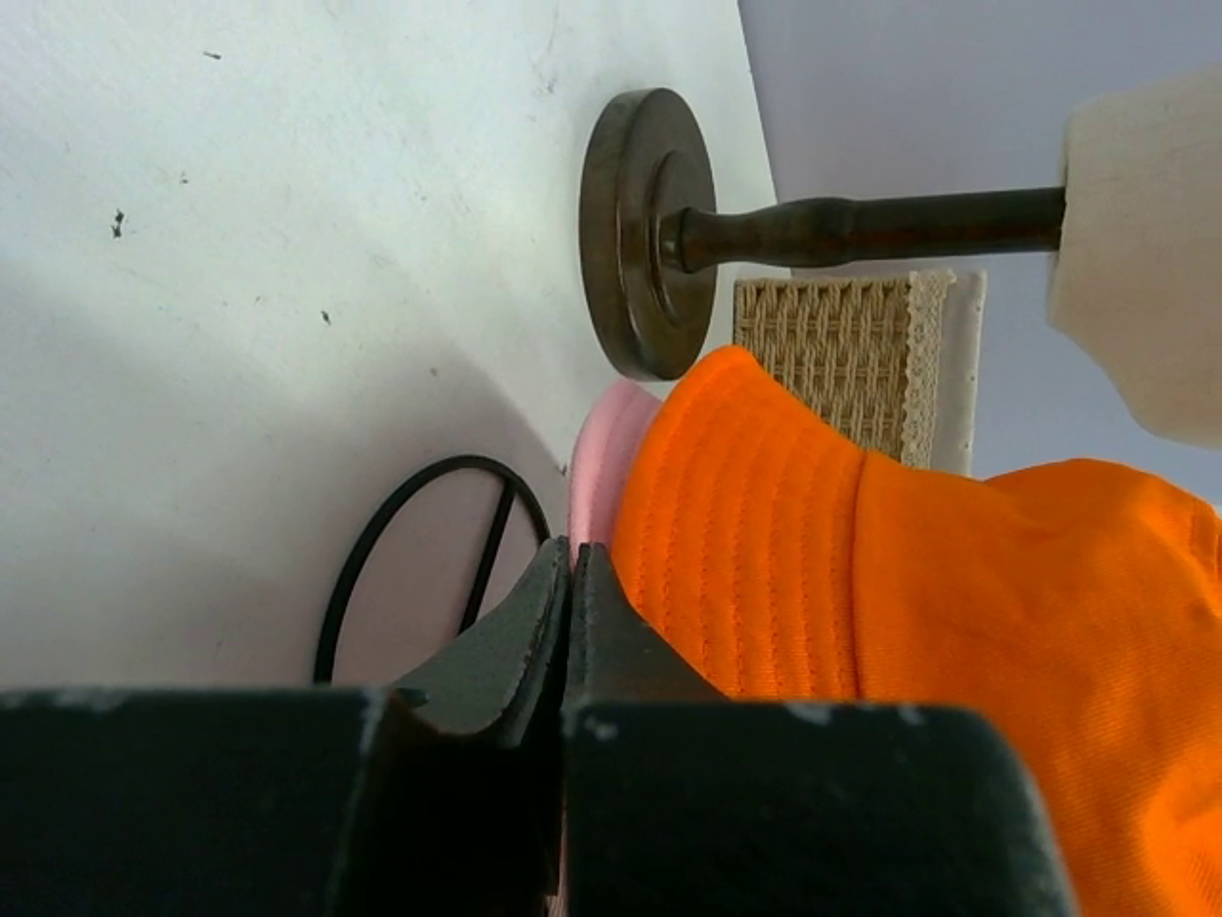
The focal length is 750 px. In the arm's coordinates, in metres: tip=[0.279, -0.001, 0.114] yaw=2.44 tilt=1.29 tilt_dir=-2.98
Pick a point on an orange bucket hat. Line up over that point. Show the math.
Orange bucket hat: pixel (1045, 600)
Going straight down, the gripper lands at: (232, 520)
Gap right in the picture ≈ 0.041 m
Gap up in the picture ≈ -0.010 m
Picture right, in the arm's axes = (cos(yaw), sin(yaw)) = (cos(2.44), sin(2.44)) = (-0.764, 0.645)
Picture up, in the arm's axes = (-sin(yaw), cos(yaw)) = (-0.645, -0.764)
Move = gap right × picture right + gap up × picture up = 0.041 × (-0.764, 0.645) + (-0.010) × (-0.645, -0.764) = (-0.025, 0.034) m
New position = tip + move = (0.279, -0.001) + (-0.025, 0.034) = (0.254, 0.033) m
Distance to move = √((-0.025)² + 0.034²) = 0.042 m
Lined up before moving (within 0.02 m)? 0.042 ≥ 0.02, so no
